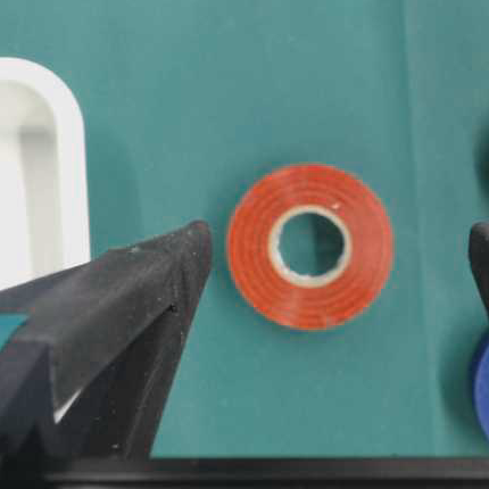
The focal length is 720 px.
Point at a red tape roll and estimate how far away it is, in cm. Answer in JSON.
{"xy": [305, 301], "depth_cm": 32.6}
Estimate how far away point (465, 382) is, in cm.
34.4
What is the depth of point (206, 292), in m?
0.344
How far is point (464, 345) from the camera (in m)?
0.345
